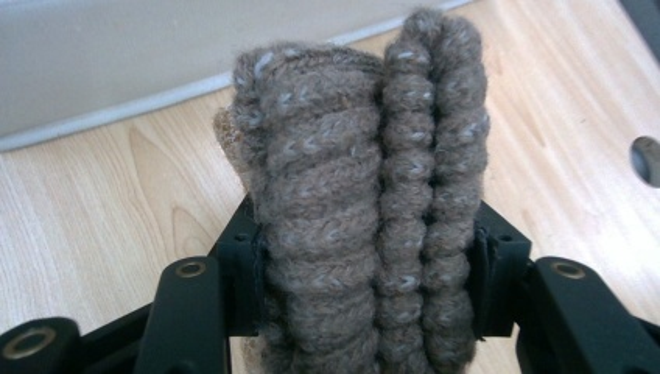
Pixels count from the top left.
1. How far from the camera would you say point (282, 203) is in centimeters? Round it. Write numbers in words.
Seven centimetres
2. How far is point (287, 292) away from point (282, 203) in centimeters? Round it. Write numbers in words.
Two centimetres
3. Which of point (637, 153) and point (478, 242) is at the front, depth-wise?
Point (478, 242)
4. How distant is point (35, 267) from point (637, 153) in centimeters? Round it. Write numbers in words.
Forty-seven centimetres
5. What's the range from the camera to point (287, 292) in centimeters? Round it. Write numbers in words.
Seven centimetres
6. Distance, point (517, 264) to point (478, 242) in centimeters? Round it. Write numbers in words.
One centimetre
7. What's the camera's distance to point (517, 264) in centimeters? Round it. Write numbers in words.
Seven centimetres
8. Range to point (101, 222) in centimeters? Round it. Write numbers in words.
Nineteen centimetres
